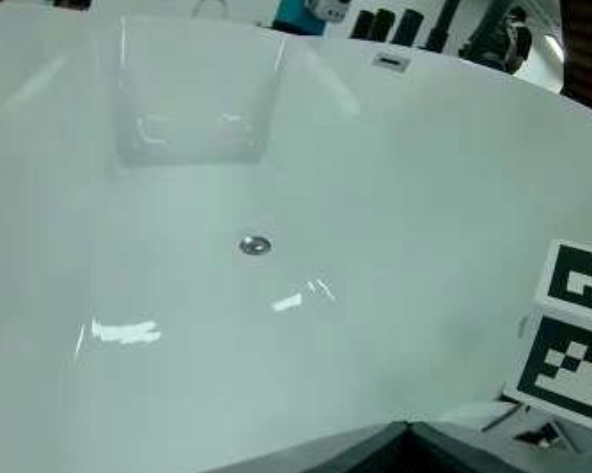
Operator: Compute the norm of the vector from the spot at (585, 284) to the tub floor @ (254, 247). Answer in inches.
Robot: Approximately 23.2 inches
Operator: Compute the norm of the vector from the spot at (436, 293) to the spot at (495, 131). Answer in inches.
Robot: Approximately 8.9 inches
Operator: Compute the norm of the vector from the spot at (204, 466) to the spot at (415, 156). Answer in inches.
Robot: Approximately 19.7 inches
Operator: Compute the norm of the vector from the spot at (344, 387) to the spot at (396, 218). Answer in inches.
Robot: Approximately 10.8 inches
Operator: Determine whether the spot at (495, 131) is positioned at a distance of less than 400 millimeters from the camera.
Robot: Yep
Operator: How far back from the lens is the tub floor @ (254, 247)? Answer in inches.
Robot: Approximately 24.5 inches
